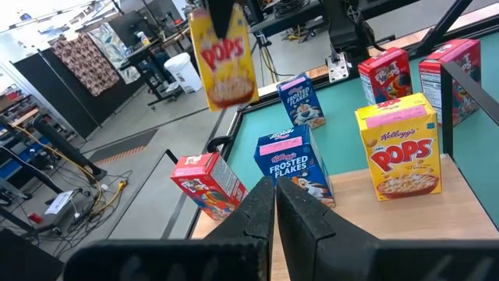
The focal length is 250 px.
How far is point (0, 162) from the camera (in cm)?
270.8
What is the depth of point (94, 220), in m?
2.49
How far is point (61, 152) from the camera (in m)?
2.98
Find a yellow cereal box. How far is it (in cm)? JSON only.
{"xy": [398, 122], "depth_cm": 25.4}
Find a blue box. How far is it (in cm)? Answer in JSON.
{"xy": [297, 93], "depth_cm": 54.2}
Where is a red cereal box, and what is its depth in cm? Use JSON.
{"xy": [460, 51], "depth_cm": 36.6}
